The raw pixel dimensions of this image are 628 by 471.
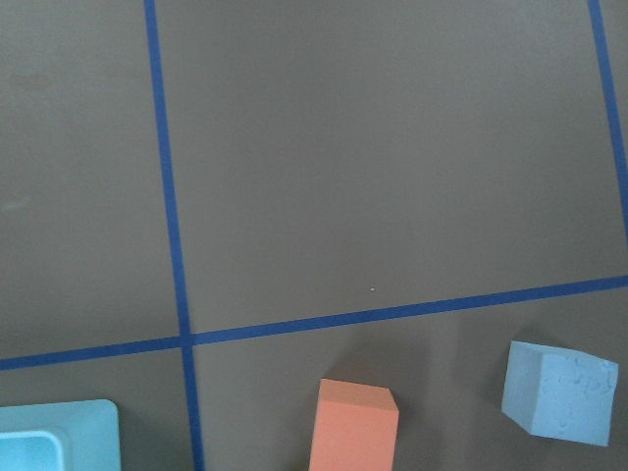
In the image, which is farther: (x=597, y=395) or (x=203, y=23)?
(x=203, y=23)

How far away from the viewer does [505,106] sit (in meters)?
0.414

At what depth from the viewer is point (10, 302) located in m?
0.415

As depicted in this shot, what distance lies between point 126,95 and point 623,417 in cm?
53.5

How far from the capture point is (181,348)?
41.1cm

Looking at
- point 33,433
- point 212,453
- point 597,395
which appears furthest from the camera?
point 212,453

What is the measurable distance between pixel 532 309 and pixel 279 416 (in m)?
0.245

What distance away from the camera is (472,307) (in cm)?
40.7

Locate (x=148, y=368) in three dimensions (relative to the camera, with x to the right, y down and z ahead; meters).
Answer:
(-0.149, 0.118, 0.410)

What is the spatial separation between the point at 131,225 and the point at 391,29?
29.8 cm

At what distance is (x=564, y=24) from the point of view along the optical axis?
41.6cm

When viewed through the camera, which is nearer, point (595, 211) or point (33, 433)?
point (33, 433)

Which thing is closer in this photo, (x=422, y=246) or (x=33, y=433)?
(x=33, y=433)

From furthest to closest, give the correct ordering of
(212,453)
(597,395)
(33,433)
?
(212,453), (597,395), (33,433)

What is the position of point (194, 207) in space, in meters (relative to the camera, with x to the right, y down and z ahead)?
(-0.109, -0.027, 0.416)

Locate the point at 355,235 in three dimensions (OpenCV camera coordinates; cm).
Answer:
(3.8, -0.2, 41.2)

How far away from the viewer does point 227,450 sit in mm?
406

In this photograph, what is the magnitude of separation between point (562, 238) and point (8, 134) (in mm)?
517

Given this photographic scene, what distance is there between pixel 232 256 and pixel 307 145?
0.401 ft

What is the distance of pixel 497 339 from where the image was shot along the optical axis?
15.95 inches

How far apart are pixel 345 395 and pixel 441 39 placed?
32.5 centimetres

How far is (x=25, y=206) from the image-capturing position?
1.375ft

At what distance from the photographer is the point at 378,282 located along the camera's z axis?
41.0cm
